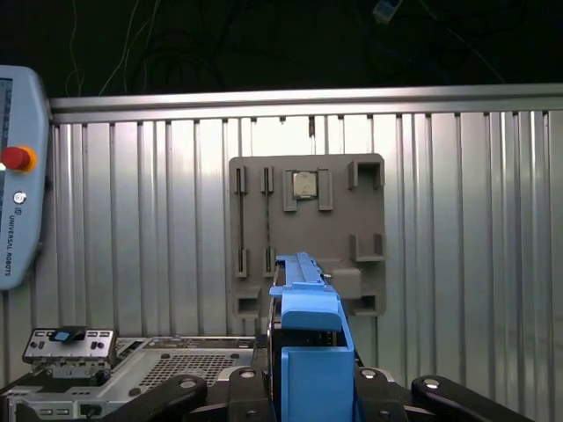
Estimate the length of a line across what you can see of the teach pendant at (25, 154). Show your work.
Real size ≈ 27.8 cm
Edge pixels: (25, 67), (25, 277)
Apparent size = 277 - 67 = 210 px
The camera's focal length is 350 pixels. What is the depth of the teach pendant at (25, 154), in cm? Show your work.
Depth = focal length × real size / apparent size = 350 × 27.8 / 210 = 46.3 cm
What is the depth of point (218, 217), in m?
0.482
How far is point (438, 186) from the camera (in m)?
0.475
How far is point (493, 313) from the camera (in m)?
0.472
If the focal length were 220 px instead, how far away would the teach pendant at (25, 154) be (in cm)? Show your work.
Depth = focal length × real size / apparent size = 220 × 27.8 / 210 = 29.1 cm
